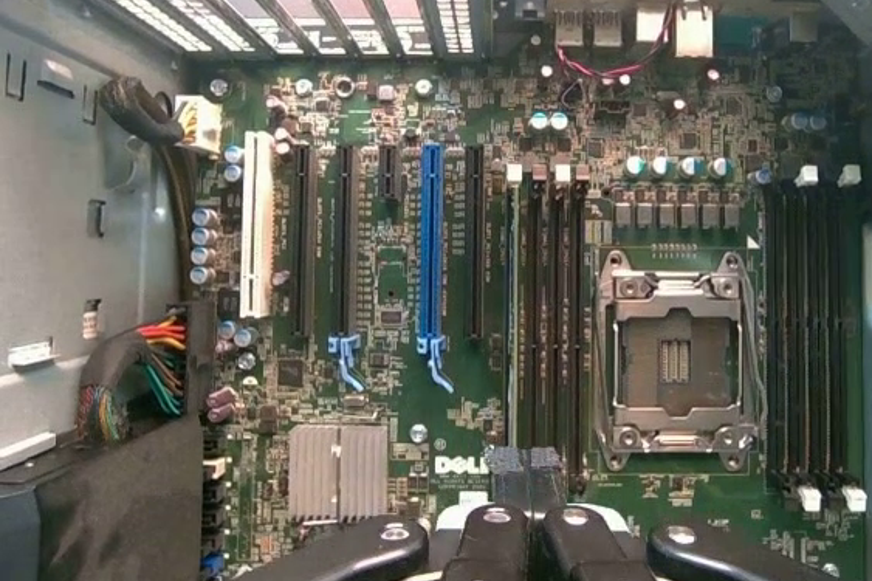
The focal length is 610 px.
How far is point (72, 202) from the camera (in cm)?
22.2
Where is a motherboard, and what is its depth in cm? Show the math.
Pixel: (459, 261)
Edge pixels: (218, 319), (859, 307)
Size in pixels = √((859 - 218)² + (319 - 307)²) = 641 px
Physical size ≈ 30.9 cm
Distance = focal length · physical size / size in pixels = 610 · 30.9 / 641 = 29.4 cm
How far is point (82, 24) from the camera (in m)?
0.225
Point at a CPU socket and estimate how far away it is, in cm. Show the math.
Pixel: (672, 381)
Edge pixels: (674, 450), (676, 271)
Size in pixels = √((676 - 674)² + (450 - 271)²) = 179 px
Physical size ≈ 8.4 cm
Distance = focal length · physical size / size in pixels = 610 · 8.4 / 179 = 28.6 cm
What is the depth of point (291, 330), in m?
0.281
